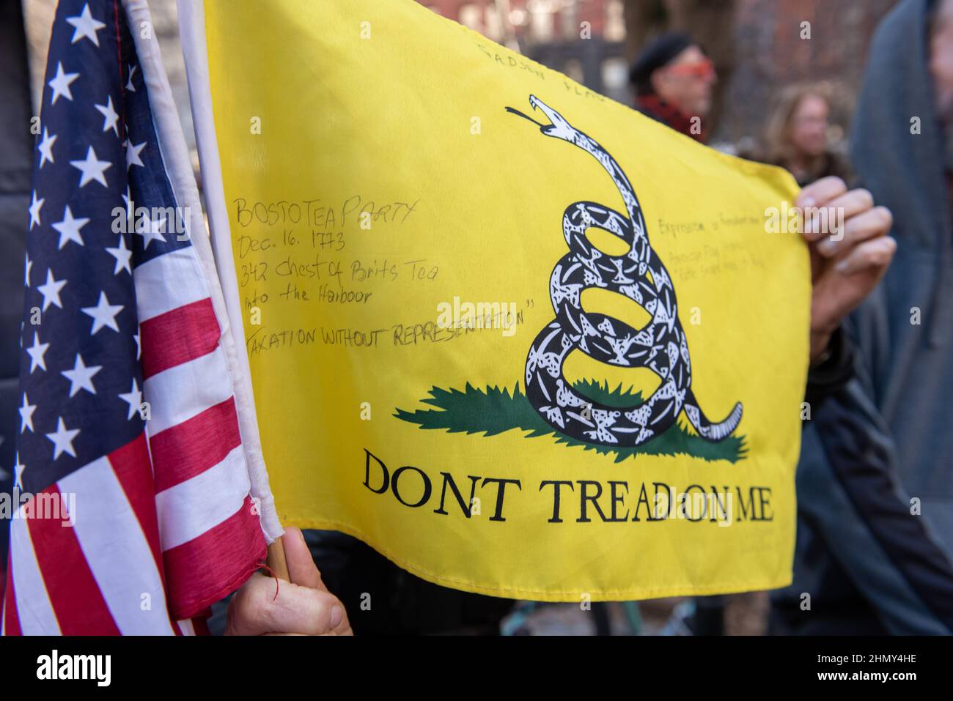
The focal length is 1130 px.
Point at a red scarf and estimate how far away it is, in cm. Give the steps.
Pixel: (670, 116)
Edge pixels: (637, 97), (707, 138)
Size in the image = √((707 − 637)² + (138 − 97)²) = 81 px
Actual size ≈ 19.0 cm
Depth = focal length × actual size / size in the image = 1130 × 19.0 / 81 = 265.1 cm
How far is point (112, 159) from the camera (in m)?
1.122
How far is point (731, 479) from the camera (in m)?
1.475
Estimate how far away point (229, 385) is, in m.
1.156
